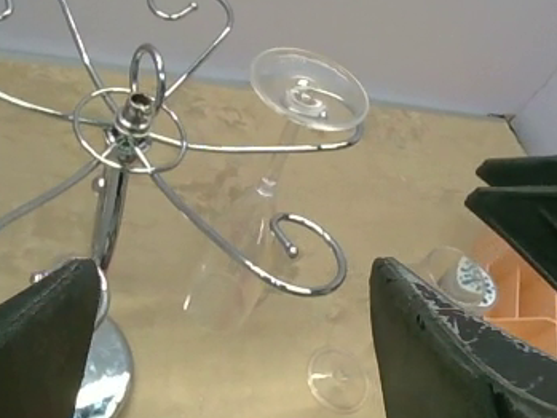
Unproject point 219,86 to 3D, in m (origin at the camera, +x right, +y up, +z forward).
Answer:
(-0.082, 0.169, 0.845)

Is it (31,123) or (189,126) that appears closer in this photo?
(31,123)

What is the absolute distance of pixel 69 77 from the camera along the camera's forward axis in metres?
0.747

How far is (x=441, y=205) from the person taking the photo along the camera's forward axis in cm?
87.8

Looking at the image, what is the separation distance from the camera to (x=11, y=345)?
0.314 feet

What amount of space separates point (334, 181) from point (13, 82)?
1.360 ft

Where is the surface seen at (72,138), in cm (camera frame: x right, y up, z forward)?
(-23.3, 8.1, 69.3)

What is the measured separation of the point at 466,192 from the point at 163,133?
455 mm

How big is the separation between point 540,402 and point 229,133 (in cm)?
74.5

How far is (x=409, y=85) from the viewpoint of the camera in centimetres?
99.2

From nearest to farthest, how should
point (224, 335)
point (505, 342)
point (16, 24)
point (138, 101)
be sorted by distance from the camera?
point (505, 342)
point (138, 101)
point (224, 335)
point (16, 24)

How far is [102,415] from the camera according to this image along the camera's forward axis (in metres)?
0.516

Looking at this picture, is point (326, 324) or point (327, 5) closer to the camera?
point (326, 324)

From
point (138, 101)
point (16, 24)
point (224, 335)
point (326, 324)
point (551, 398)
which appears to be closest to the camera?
point (551, 398)

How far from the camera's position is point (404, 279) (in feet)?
0.415

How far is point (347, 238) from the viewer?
0.769 metres

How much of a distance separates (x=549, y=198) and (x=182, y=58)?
0.624m

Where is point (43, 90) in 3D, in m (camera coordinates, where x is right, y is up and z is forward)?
(-0.278, 0.141, 0.720)

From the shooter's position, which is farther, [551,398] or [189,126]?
[189,126]

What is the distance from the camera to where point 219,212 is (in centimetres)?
71.4

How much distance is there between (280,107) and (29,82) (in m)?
0.506

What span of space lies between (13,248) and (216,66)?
39.5 cm

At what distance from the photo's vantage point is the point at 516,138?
107.0 cm
